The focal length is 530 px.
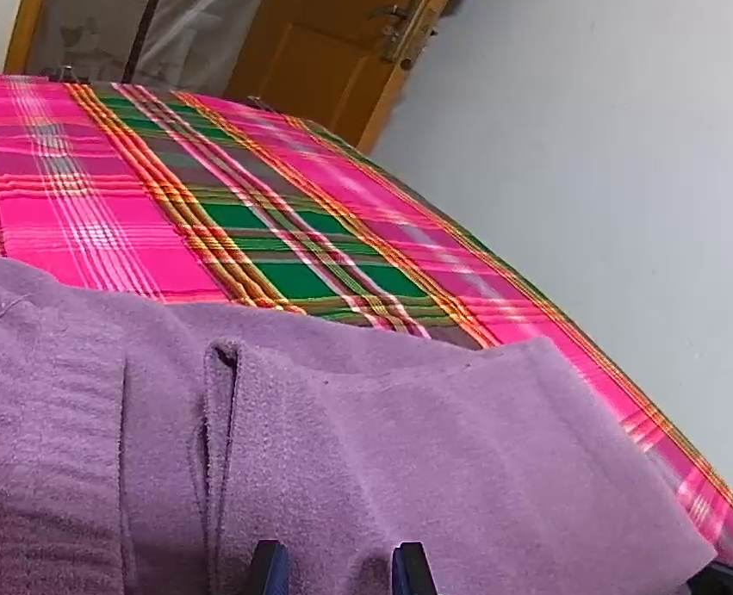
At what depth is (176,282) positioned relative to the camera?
0.234 m

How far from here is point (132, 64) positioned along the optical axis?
168.8cm

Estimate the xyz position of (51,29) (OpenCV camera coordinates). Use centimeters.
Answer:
(-101.8, -98.2, 140.9)

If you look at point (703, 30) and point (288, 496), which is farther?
point (703, 30)

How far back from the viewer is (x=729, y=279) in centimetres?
79.2

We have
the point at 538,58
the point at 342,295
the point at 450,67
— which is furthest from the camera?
the point at 450,67

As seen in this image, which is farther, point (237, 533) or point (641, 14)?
point (641, 14)

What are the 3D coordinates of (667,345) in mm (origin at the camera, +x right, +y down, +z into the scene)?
(560, 62, 876)

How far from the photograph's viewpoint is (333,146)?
0.633 m

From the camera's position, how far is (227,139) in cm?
48.5

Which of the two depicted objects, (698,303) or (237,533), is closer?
(237,533)

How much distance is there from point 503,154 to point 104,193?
1.046m

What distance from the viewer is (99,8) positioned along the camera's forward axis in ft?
4.852

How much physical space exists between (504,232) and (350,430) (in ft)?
3.499

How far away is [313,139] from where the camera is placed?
630 millimetres

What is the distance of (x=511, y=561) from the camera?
151 millimetres

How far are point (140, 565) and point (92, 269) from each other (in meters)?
0.149

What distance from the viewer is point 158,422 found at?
145 millimetres

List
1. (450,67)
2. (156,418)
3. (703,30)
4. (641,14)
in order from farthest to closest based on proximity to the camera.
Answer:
(450,67), (641,14), (703,30), (156,418)

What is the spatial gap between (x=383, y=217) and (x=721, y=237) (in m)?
0.716

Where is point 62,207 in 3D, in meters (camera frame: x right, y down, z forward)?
(-0.162, -0.057, 0.253)

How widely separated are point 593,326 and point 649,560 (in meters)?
0.894

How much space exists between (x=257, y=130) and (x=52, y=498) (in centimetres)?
52.2
